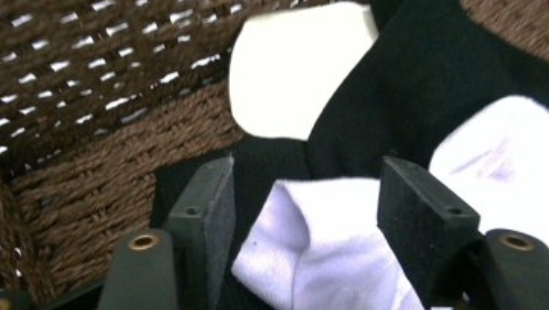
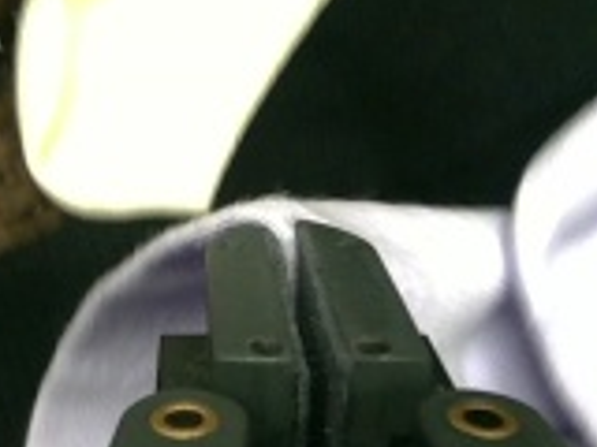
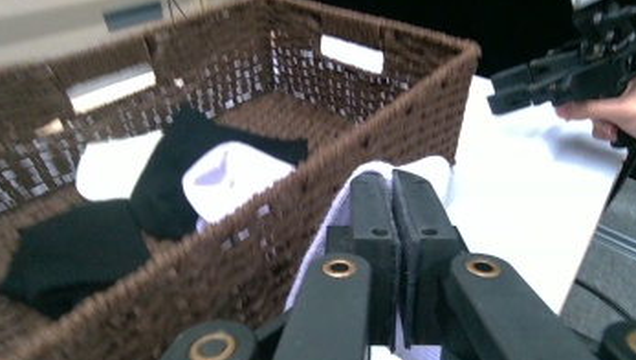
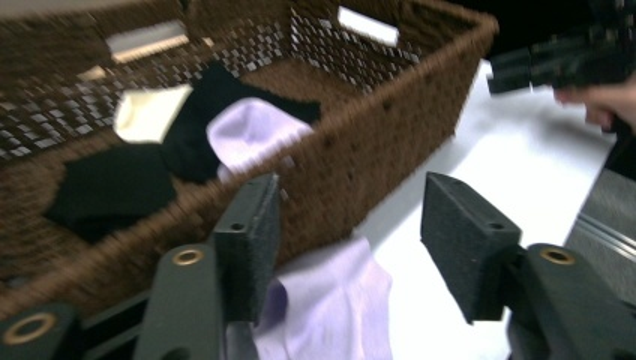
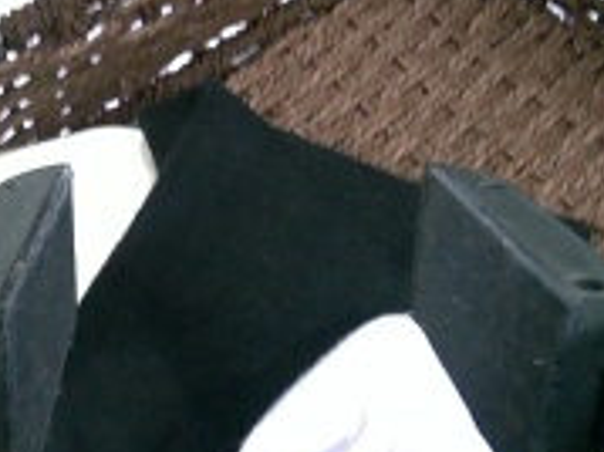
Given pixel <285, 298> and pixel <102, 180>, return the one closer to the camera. pixel <285, 298>
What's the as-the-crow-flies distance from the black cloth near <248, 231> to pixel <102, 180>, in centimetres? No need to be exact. 5
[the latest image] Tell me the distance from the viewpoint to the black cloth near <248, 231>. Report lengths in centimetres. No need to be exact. 18
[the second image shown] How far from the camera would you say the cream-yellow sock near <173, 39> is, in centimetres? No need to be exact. 19
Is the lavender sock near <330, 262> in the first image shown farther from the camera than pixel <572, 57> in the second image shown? No.
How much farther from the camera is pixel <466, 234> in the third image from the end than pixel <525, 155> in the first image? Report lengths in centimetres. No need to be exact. 17
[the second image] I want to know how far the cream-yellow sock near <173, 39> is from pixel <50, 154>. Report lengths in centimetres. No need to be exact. 4
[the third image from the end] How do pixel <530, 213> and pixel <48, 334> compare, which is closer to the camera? pixel <48, 334>
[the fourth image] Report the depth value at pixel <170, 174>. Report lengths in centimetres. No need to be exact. 28
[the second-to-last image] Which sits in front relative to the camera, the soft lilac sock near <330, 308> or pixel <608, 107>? soft lilac sock near <330, 308>
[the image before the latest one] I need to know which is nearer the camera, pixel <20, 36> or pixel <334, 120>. pixel <334, 120>
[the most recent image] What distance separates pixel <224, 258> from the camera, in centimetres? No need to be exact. 18
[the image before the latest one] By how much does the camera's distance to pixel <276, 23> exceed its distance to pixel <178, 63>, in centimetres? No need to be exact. 7
